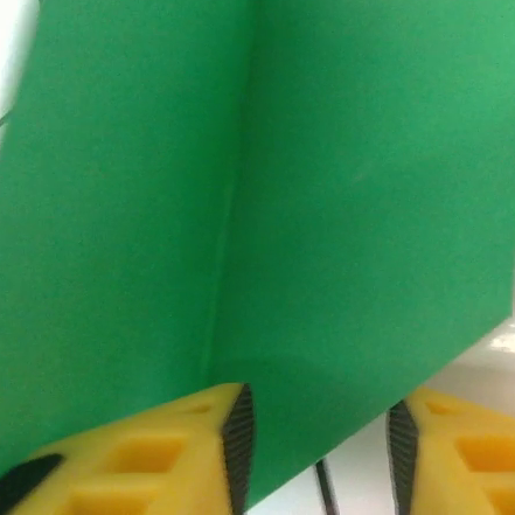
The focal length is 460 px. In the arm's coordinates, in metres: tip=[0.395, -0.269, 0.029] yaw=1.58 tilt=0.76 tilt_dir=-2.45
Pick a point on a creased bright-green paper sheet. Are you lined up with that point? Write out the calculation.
Creased bright-green paper sheet: at (258, 182)
Where the gripper would land, going straight down: (350, 393)
Error right in the image ~ -0.026 m
Error up in the image ~ 0.051 m
Image right, in the arm's axes = (cos(yaw), sin(yaw)) = (cos(1.58), sin(1.58)) = (-0.009, 1.000)
Image up, in the arm's axes = (-sin(yaw), cos(yaw)) = (-1.000, -0.009)
Move = error right * image right + error up * image up = -0.026 * (-0.009, 1.000) + 0.051 * (-1.000, -0.009) = (-0.051, -0.026) m
New position = tip + move = (0.395, -0.269) + (-0.051, -0.026) = (0.344, -0.295) m
Length of the move = sqrt((-0.051)**2 + (-0.026)**2) = 0.057 m
Lined up (within 0.02 m)? 0.057 >= 0.02, so no
